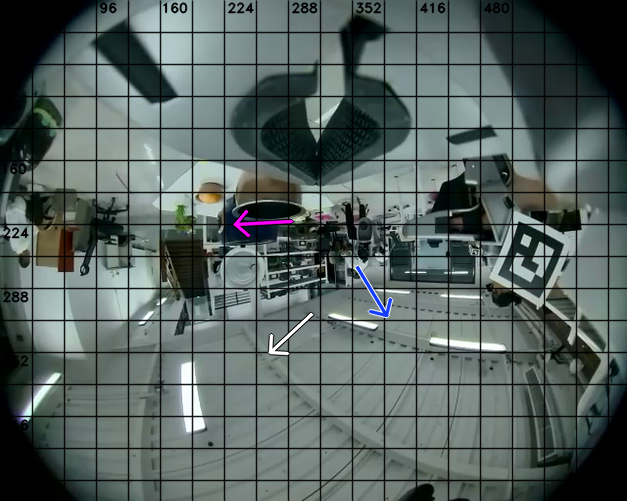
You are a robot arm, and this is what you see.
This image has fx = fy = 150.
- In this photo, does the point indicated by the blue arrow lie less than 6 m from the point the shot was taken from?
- yep
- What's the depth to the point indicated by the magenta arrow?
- ~0.58 m
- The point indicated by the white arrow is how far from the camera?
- ~2.25 m
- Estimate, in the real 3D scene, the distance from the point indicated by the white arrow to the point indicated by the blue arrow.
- ~3.06 m
